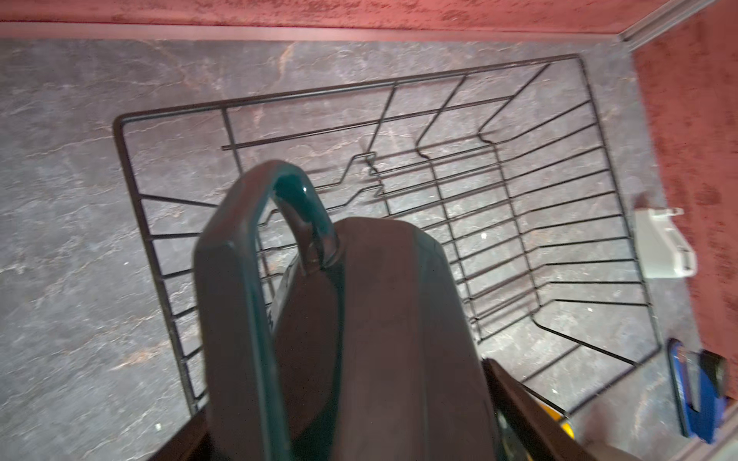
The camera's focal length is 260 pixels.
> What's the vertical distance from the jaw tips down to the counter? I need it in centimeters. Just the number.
21.5
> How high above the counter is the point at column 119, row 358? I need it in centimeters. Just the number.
0.0
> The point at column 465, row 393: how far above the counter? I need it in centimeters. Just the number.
24.8
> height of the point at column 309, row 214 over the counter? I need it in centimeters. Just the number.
22.4
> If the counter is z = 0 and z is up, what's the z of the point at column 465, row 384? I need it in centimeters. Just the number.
24.6
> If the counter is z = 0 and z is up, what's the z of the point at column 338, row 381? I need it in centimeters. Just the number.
24.2
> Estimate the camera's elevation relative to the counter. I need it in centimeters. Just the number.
31.1
